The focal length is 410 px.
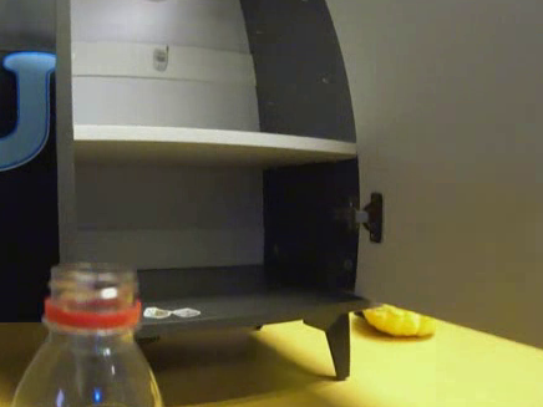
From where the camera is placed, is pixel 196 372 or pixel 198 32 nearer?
pixel 196 372

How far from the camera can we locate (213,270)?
0.641 metres

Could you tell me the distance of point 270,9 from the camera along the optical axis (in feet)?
2.175

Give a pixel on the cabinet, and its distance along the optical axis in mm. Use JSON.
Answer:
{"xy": [202, 96], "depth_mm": 685}

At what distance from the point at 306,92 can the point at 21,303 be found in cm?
69.6

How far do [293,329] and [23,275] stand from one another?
55.5 cm

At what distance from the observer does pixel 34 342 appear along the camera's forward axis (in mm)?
544

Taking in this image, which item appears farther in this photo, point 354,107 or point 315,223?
point 315,223

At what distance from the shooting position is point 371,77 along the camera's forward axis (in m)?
0.469

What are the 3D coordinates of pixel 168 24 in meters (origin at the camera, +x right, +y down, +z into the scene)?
(-0.153, -0.380, 0.666)

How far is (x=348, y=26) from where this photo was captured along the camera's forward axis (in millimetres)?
490

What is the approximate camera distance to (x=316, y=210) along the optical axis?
0.589m

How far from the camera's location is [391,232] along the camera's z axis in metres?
0.454

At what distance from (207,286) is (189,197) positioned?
18.8 centimetres

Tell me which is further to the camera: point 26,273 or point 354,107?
point 26,273

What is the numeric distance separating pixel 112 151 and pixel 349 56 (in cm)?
34.2

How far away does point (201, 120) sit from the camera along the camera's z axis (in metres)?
0.683

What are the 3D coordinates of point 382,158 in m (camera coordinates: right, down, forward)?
(0.139, -0.059, 0.467)
